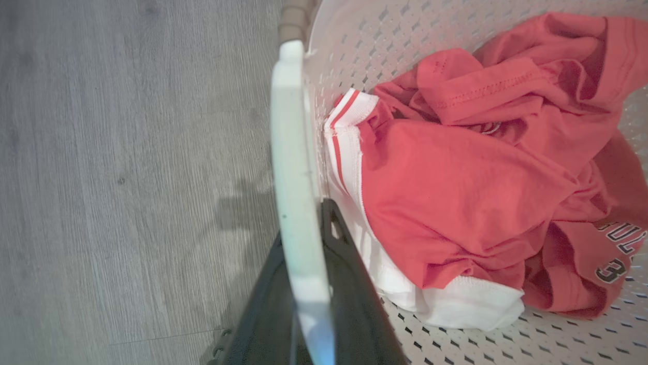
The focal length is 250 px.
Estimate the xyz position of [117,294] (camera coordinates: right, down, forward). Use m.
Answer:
(-0.296, 0.161, 0.356)

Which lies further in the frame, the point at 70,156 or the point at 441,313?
the point at 70,156

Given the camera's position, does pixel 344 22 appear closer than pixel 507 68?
Yes

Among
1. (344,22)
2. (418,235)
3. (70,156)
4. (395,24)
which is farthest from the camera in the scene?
(70,156)

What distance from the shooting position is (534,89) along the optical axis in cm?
15.5

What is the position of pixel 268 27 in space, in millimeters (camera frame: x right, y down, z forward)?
(-81, -227, 363)

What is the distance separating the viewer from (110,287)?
0.35 m

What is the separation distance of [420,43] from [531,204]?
12.6cm

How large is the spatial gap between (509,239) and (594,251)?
0.06 meters

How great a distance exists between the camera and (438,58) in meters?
0.17

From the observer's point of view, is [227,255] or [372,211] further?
[227,255]

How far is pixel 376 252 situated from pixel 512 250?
0.10 m

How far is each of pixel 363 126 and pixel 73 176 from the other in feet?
1.38

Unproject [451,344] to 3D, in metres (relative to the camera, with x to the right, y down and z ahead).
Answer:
(0.085, 0.108, 0.170)

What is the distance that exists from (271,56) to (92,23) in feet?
0.87

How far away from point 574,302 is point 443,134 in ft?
0.49

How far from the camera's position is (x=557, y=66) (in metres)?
0.16

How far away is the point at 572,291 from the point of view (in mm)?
171

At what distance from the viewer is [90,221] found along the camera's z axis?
34.8 centimetres

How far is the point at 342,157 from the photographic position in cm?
15.6

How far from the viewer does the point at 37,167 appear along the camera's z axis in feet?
1.12

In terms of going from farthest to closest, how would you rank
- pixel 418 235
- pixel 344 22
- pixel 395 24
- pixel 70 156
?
1. pixel 70 156
2. pixel 418 235
3. pixel 395 24
4. pixel 344 22

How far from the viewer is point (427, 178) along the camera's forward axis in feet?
0.54
